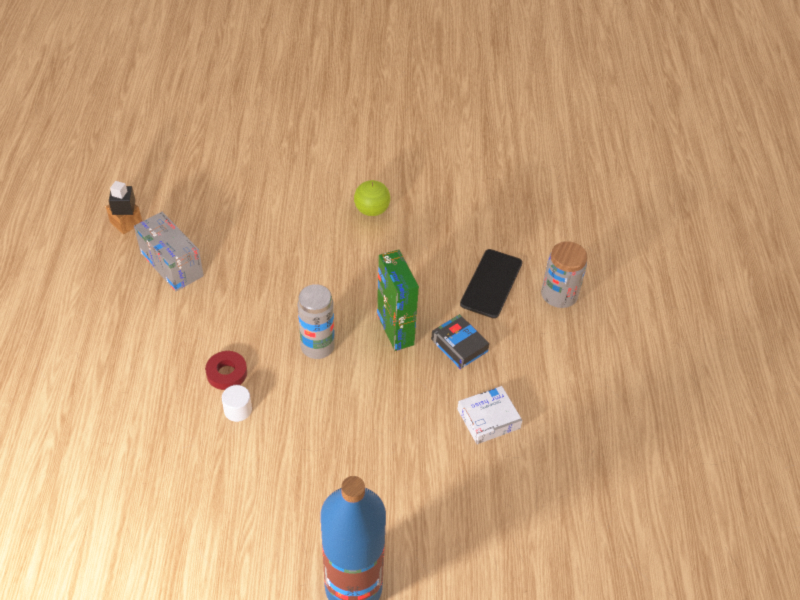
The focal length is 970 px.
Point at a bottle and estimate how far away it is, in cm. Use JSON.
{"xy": [353, 542], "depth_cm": 126.4}
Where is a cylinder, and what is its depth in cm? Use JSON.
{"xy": [236, 403], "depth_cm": 162.4}
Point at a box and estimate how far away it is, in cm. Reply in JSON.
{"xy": [489, 415], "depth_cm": 164.4}
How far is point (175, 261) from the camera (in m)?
1.773
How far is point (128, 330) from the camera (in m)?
1.767
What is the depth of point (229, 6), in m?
2.422
